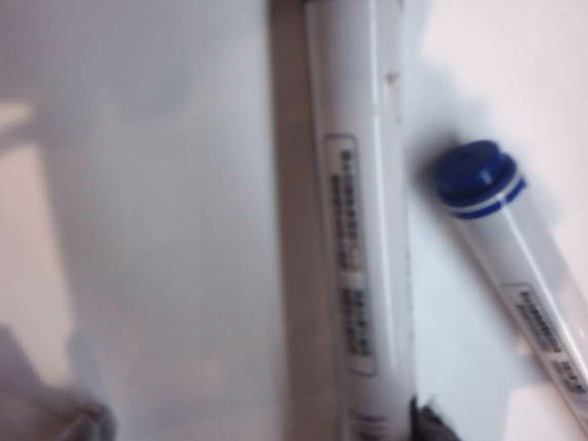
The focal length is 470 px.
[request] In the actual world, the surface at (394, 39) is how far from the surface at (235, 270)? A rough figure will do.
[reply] 5 cm
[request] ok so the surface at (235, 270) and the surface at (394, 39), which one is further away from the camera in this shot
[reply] the surface at (235, 270)
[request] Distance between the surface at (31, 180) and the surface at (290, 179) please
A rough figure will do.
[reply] 4 cm
